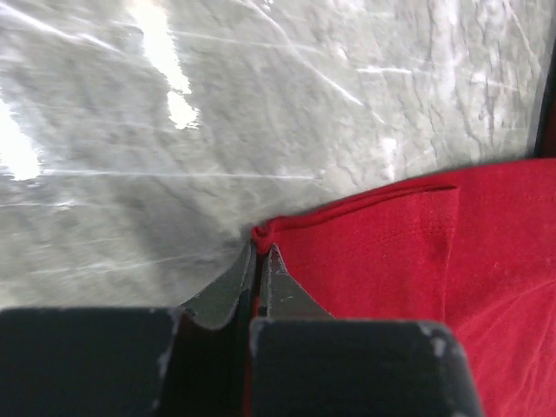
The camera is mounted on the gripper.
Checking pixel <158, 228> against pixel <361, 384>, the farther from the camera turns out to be pixel <158, 228>.
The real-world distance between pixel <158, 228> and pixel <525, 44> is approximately 215 millimetres.
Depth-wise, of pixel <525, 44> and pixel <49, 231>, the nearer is pixel <49, 231>.
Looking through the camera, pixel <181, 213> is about 138 millimetres away.
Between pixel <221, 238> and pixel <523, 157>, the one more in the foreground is pixel <221, 238>.
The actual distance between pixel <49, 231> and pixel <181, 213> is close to 47 millimetres.
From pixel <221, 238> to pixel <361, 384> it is 123 millimetres.
